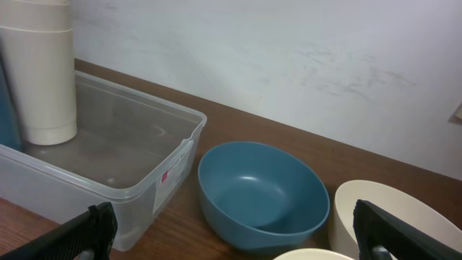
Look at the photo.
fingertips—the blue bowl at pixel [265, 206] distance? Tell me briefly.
The distance separating the blue bowl at pixel [265, 206] from the fingertips is 26.6 cm.
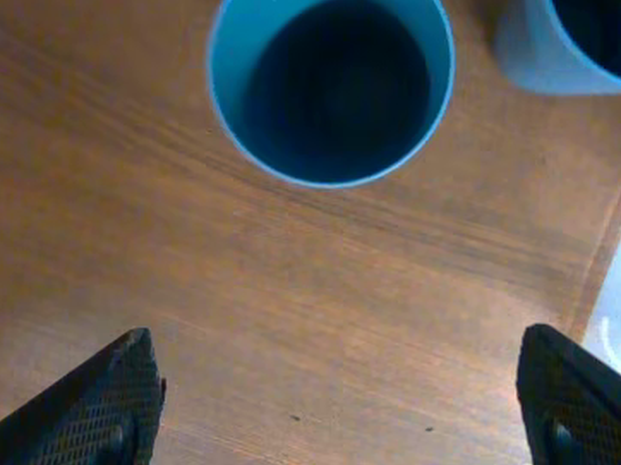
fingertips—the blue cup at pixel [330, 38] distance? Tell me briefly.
The distance separating the blue cup at pixel [330, 38] from the fingertips is 26.2 cm.
